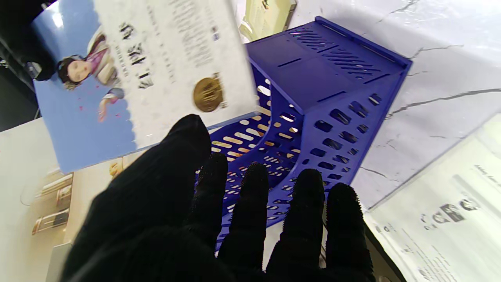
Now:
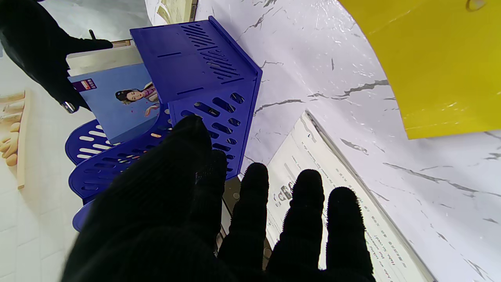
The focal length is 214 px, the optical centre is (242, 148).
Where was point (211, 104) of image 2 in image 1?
[346, 109]
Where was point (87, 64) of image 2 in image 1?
hidden
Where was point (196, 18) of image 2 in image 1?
[294, 24]
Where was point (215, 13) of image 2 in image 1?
[324, 12]
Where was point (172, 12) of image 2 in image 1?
[256, 26]
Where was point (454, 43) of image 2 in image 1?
out of view
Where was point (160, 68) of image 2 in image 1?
[286, 78]
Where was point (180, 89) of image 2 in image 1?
[318, 96]
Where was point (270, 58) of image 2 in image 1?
[433, 44]
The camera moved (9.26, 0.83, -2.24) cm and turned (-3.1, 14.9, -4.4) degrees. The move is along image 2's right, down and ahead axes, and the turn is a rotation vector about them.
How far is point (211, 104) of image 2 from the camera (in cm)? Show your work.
In image 1: (346, 109)
Lens distortion: small
Without the rotation = (346, 109) rotated by (3.1, -14.9, 4.4) degrees = (287, 106)
Parallax in x = 287 - 211 = 76 px
Pixels from centre = 287 - 242 = 45 px
Depth = (focal length * move right - pixels from centre * move ahead) / parallax = (214 * 9.26 - 45 * (-2.24)) / 76 = (1981.64 - (-100.8)) / 76 = 2082.44 / 76 = 27.4 cm
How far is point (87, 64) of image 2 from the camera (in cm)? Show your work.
In image 1: hidden, so can't triangulate
Depth by eye: about 26.5 cm
